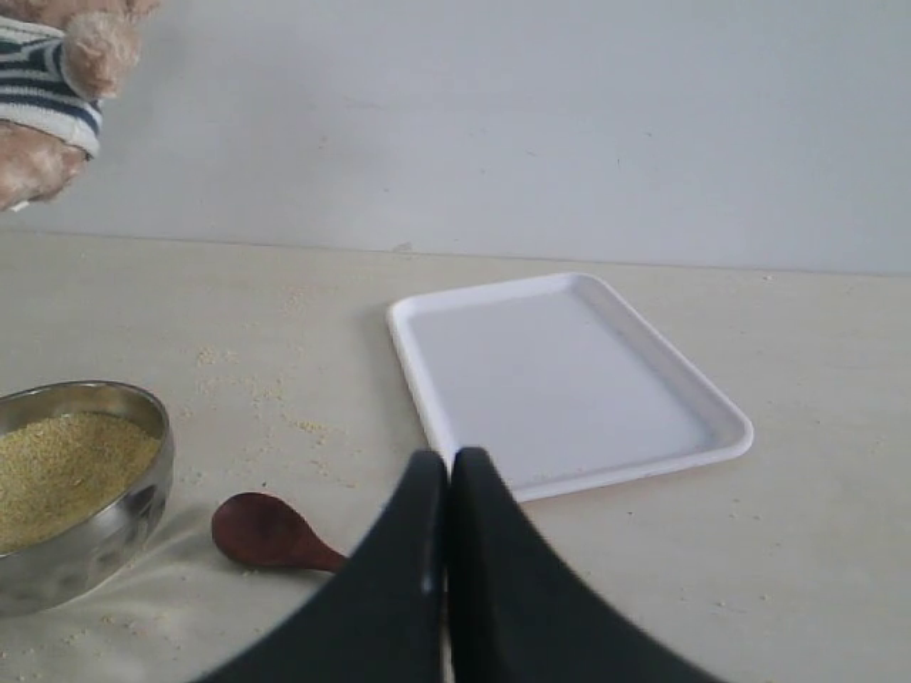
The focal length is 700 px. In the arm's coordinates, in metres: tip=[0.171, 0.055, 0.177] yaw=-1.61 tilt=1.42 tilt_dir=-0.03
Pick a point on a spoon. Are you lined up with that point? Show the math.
Spoon: pixel (264, 531)
Where the gripper would land if lowered straight down: below the picture
Error right in the picture ≈ -0.109 m
Error up in the picture ≈ 0.182 m
Picture right, in the arm's axes = (cos(yaw), sin(yaw)) = (cos(-1.61), sin(-1.61)) = (-0.039, -0.999)
Picture up, in the arm's axes = (-sin(yaw), cos(yaw)) = (0.999, -0.039)
Move = error right · picture right + error up · picture up = -0.109 · (-0.039, -0.999) + 0.182 · (0.999, -0.039) = (0.186, 0.102) m
New position = tip + move = (0.171, 0.055) + (0.186, 0.102) = (0.357, 0.157) m
Distance to move = √(0.186² + 0.102²) = 0.212 m
Lined up (within 0.02 m)? 0.212 ≥ 0.02, so no
